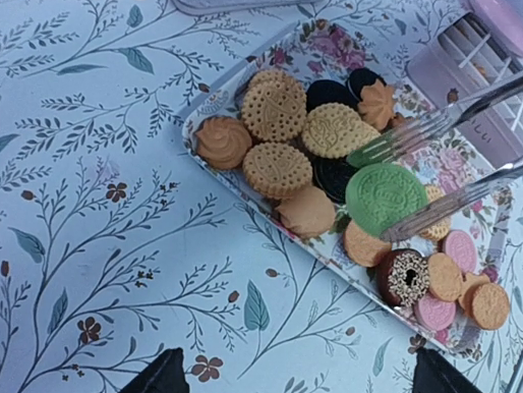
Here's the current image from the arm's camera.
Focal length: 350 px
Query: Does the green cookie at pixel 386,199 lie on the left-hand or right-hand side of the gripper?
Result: The answer is right.
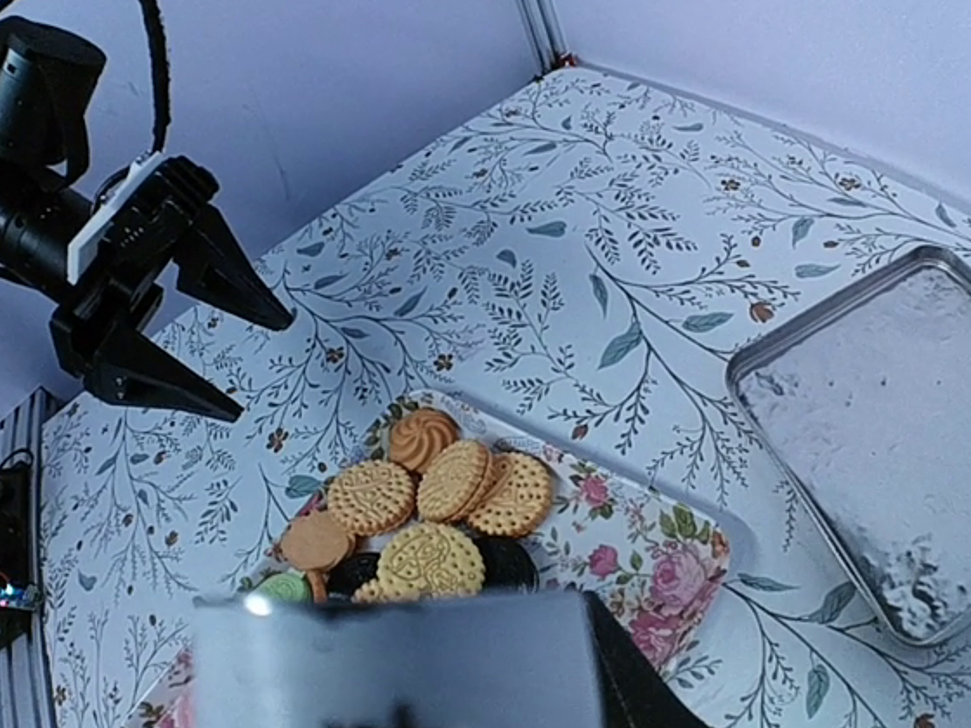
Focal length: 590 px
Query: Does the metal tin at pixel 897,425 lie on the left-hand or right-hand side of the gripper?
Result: The answer is right.
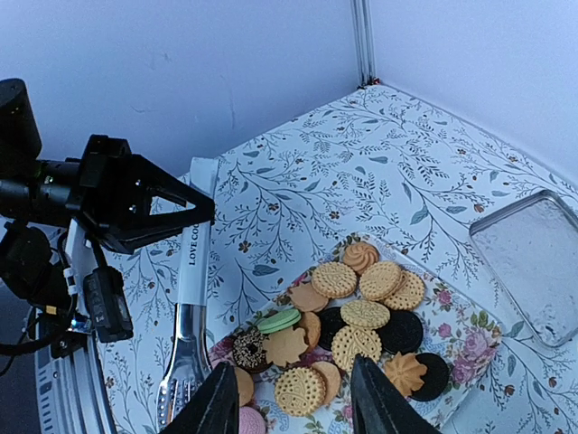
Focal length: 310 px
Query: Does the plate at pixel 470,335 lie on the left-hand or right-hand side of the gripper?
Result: The answer is right.
